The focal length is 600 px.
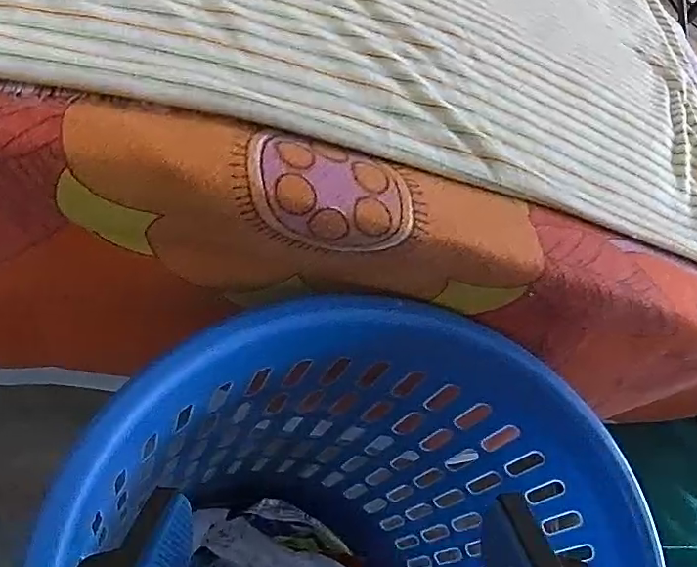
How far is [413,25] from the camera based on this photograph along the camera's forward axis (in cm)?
23.2

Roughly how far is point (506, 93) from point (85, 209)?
0.563 ft

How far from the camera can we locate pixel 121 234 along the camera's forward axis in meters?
0.177

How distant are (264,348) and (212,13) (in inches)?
4.69

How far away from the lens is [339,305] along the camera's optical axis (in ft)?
0.703

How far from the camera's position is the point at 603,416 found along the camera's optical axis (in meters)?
0.325

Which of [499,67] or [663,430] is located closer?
[499,67]

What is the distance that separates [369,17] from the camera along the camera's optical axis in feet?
0.736

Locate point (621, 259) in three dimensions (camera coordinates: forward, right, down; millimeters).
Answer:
(230, 112, -12)

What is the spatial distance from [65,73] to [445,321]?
0.523 feet

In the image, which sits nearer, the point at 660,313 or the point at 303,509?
the point at 660,313

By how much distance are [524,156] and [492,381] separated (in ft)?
0.307

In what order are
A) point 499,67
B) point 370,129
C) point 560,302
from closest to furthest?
point 370,129 < point 560,302 < point 499,67

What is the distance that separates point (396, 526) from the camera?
360 mm

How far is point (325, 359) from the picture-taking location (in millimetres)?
238

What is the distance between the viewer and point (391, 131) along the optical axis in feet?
0.653

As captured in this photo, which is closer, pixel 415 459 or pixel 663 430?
pixel 415 459

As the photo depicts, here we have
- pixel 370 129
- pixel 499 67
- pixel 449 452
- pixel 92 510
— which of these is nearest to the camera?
pixel 92 510

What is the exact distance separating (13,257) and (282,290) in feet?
0.316

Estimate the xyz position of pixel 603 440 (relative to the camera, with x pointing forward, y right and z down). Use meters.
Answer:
(0.238, 0.111, 0.065)

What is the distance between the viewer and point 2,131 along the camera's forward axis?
143 mm

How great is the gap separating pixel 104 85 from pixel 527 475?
0.241m

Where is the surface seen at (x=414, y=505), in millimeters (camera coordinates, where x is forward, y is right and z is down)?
(338, 40, 131)
